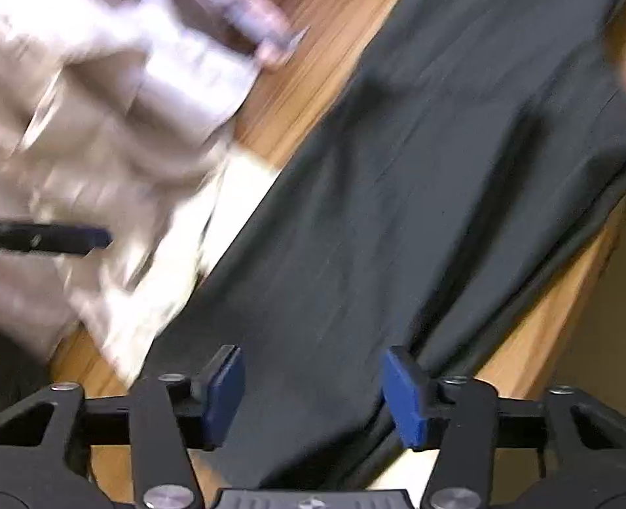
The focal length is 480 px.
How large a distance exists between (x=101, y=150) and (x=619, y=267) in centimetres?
104.9

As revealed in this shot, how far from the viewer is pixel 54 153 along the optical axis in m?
0.462

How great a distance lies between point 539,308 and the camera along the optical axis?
245 millimetres

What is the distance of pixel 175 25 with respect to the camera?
23.15 inches

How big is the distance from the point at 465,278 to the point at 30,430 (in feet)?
0.800

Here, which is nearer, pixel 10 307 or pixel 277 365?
pixel 277 365

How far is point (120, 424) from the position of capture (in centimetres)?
8.6

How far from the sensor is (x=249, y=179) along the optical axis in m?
0.493

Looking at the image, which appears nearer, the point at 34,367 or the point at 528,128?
the point at 528,128

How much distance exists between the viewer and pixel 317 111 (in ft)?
1.616

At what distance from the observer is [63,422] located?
0.076 m

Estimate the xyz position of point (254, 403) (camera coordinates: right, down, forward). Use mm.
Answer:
(-39, 100, 321)

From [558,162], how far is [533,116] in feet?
0.150

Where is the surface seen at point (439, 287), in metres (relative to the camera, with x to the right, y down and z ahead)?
(0.072, 0.019, 0.277)

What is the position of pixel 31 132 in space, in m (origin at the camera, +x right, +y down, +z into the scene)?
(-0.287, -0.123, 0.436)

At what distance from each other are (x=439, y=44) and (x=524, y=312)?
0.845 ft

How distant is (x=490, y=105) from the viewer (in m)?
0.327

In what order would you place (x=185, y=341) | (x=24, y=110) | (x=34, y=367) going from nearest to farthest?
(x=185, y=341) < (x=24, y=110) < (x=34, y=367)

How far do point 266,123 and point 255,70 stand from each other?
0.126 m

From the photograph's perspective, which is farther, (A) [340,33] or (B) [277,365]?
(A) [340,33]

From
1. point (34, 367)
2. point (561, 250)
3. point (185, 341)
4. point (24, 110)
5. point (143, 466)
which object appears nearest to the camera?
point (143, 466)

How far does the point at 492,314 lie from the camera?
25.2 cm

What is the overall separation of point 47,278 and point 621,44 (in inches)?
24.29
